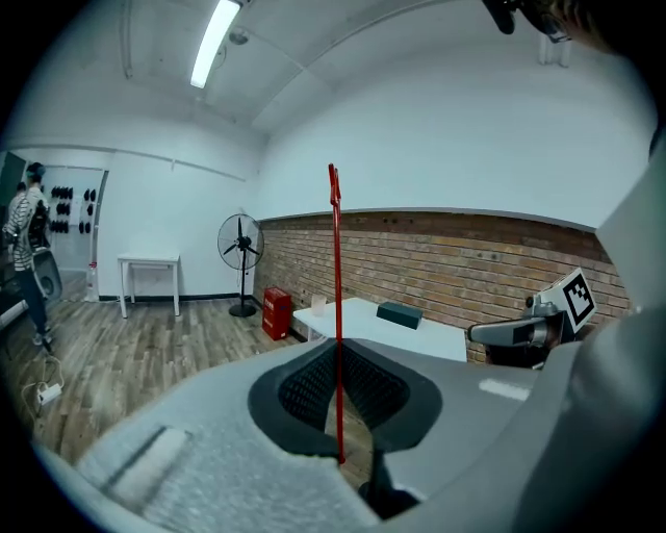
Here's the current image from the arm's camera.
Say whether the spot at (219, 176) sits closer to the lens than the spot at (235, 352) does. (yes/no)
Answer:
no
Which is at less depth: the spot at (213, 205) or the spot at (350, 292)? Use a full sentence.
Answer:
Depth-wise, of the spot at (213, 205) and the spot at (350, 292), the nearer is the spot at (350, 292).
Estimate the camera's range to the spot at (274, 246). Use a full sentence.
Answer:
The range from the camera to the spot at (274, 246) is 217 centimeters.
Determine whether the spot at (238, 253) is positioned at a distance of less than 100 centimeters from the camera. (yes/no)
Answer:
no
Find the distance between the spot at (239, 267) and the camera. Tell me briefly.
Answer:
The spot at (239, 267) is at a depth of 211 centimeters.
